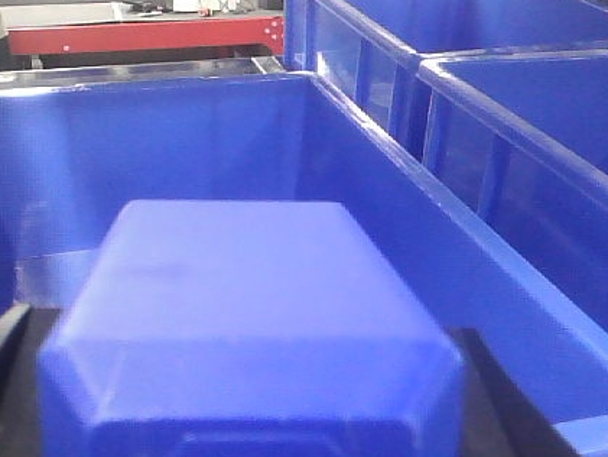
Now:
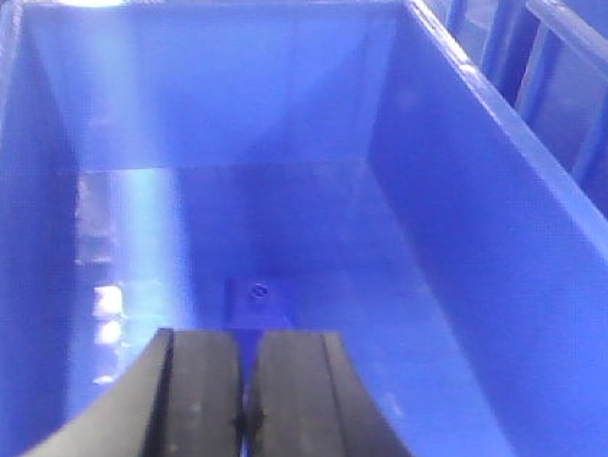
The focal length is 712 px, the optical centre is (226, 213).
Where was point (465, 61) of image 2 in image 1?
[367, 121]
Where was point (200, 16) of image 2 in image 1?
[125, 101]
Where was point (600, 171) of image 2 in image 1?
[499, 211]
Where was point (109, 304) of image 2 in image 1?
hidden
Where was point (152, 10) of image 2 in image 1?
[80, 97]
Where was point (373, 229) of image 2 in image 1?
hidden
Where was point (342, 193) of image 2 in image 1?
hidden
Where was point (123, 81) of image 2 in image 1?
[56, 165]
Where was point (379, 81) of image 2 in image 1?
[295, 151]
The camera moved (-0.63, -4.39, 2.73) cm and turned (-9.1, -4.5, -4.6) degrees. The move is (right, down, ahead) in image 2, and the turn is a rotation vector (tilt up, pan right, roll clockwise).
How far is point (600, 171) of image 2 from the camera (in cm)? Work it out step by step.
Match in image 1: (499, 211)
Lens distortion: small
With the camera's turn undone = (499, 211) rotated by (9.1, 4.5, 4.6) degrees = (573, 120)
Shift in y = 120 − 171 = -51 px
Pixels from centre = 120 − 213 = -93 px
Depth = (focal length × move down − pixels from centre × move ahead) / shift = (712 × (-4.39) − (-93) × 2.73) / (-51) = (-3125.68 − (-253.89)) / (-51) = -2871.79 / (-51) = 56.3 cm
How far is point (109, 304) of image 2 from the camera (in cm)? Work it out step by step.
Match in image 1: hidden, so can't triangulate
Depth by eye ≈ 55.1 cm
